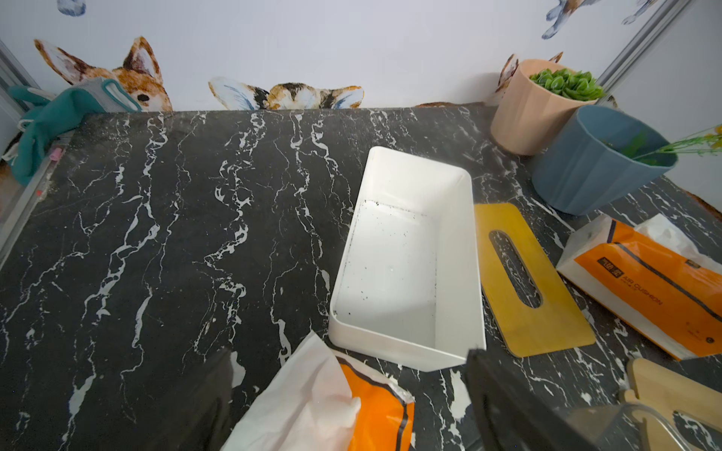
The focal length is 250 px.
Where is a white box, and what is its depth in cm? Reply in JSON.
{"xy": [457, 273], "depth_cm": 27.3}
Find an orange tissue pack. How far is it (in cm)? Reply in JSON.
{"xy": [375, 410], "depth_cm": 19.3}
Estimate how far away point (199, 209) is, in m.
0.337
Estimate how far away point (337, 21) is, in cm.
43.1
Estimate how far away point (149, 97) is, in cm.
44.3
